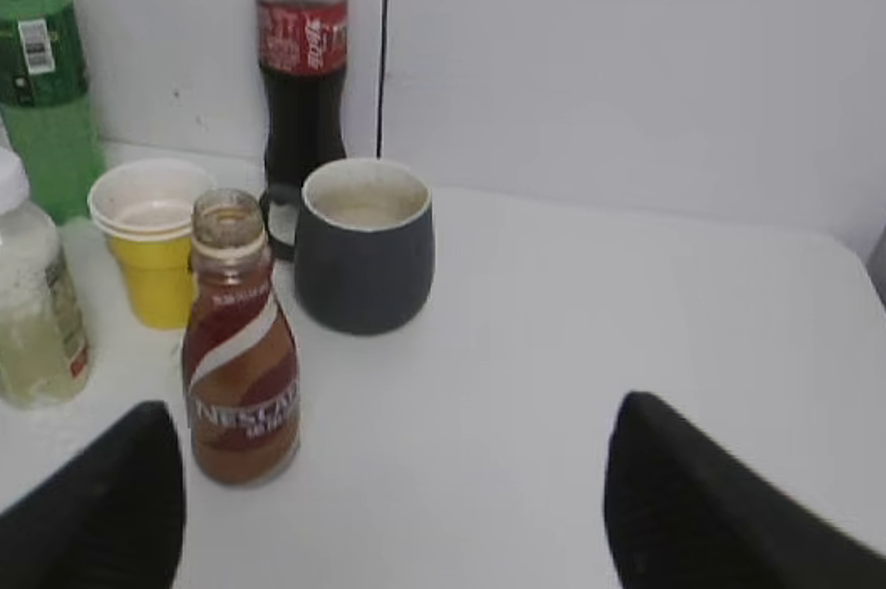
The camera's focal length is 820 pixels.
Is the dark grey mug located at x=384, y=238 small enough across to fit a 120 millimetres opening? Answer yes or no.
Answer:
Yes.
